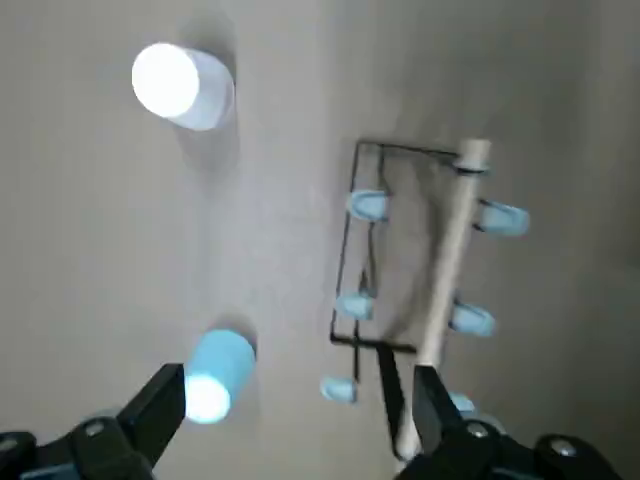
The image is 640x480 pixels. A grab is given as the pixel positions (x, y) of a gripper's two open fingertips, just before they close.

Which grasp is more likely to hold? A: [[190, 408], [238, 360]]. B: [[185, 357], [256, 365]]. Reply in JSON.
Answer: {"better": "A", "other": "slips"}

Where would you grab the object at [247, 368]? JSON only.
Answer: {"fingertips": [[188, 351], [239, 409]]}

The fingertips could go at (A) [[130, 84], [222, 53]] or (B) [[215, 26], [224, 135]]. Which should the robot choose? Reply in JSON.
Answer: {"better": "A", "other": "slips"}

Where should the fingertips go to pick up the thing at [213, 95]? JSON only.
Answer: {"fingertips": [[174, 132], [195, 37]]}

